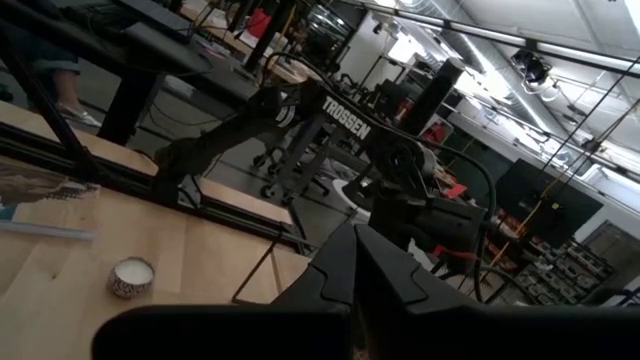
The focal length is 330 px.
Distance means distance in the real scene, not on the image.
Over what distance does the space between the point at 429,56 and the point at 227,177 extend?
4186 millimetres

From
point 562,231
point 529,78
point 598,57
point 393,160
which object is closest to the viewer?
point 393,160

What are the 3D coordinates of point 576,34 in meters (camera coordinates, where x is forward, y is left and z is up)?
(3.500, -2.760, 1.599)

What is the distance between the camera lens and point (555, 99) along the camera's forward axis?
4.706 meters

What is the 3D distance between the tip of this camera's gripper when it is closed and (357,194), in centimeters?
194.9

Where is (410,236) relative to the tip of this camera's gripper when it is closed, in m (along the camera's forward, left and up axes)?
(0.272, -0.092, -0.047)

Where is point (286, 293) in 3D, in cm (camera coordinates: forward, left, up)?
(6.0, 0.7, -2.1)

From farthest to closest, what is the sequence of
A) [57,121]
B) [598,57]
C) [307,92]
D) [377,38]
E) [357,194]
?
[377,38] > [598,57] > [357,194] > [57,121] > [307,92]

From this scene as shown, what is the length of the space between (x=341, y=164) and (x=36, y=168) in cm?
251.5

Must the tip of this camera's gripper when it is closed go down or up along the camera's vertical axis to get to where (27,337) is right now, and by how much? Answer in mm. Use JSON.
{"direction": "down", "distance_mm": 168}

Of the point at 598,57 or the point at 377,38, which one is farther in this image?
the point at 377,38

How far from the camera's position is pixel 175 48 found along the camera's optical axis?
1.031 meters

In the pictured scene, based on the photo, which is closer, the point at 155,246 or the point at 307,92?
the point at 307,92

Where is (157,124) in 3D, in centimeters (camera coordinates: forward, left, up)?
(259.5, 133.2, 45.6)

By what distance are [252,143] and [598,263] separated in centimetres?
499.8

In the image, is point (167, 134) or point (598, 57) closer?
point (167, 134)

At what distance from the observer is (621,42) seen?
3.088 meters

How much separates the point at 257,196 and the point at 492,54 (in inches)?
170.36

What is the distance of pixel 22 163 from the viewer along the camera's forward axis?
0.583m

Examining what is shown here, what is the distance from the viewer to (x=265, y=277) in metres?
0.734

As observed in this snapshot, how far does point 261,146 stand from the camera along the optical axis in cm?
363.6

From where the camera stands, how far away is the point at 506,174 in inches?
106.66

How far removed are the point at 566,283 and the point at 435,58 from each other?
3925 mm

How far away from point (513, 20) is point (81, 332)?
512.9 cm

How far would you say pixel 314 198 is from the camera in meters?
3.444

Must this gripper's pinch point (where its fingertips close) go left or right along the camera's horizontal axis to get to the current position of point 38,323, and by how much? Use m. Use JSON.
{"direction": "left", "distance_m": 0.366}

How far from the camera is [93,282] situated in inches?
19.09
